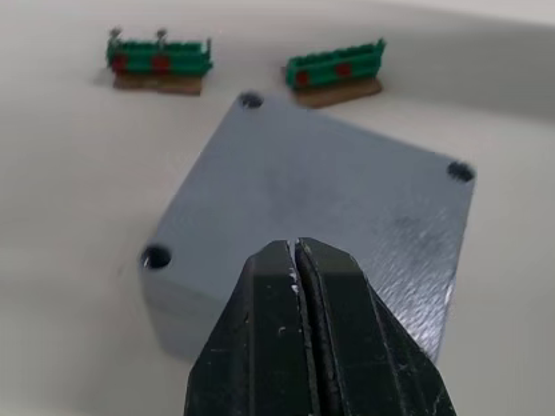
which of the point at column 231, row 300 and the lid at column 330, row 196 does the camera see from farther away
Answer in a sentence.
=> The lid at column 330, row 196 sits farther back.
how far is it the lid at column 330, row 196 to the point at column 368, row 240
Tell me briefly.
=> Looks like 0.7 in.
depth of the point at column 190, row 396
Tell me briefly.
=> About 2.4 in from the camera.
